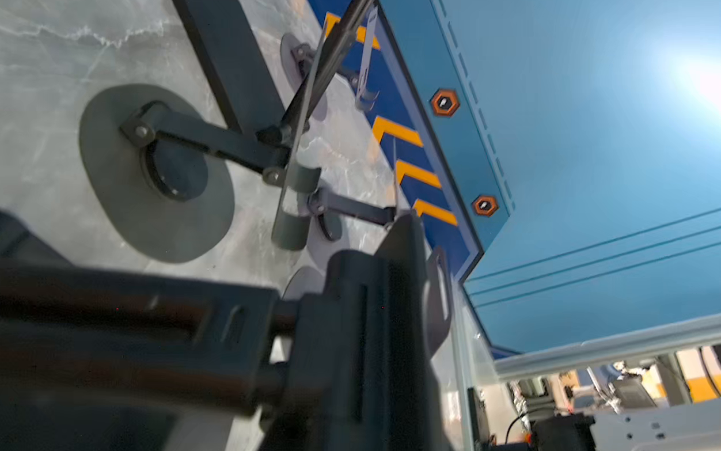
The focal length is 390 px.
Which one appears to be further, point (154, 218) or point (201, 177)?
point (201, 177)

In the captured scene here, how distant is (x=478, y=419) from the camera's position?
1.969 ft

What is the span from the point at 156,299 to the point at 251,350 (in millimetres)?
25

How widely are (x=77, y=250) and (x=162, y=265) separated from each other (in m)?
0.035

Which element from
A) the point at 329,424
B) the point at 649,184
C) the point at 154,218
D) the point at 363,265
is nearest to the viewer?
the point at 329,424

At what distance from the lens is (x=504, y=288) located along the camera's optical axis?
0.805 m

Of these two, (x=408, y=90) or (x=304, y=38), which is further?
(x=408, y=90)

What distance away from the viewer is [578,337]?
873 millimetres

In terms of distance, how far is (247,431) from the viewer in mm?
189

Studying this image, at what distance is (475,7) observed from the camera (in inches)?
19.69

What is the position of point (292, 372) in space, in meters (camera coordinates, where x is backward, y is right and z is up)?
(-0.085, -0.014, -0.028)

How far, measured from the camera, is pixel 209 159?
20.9 centimetres

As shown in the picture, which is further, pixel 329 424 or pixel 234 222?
pixel 234 222

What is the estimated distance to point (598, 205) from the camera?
673 millimetres

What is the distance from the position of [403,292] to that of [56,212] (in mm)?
121

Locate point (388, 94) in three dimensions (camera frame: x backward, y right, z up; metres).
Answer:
(-0.582, 0.042, 0.192)

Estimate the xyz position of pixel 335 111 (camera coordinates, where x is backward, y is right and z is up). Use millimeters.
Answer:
(-426, -29, 122)

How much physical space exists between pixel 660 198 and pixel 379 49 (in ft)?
1.731

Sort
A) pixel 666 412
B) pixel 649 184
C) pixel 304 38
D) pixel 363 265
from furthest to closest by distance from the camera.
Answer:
pixel 649 184 → pixel 666 412 → pixel 304 38 → pixel 363 265

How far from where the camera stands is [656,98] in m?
0.557

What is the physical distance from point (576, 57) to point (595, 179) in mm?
208

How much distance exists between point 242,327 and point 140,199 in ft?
0.337

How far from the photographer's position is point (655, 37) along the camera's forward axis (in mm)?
508
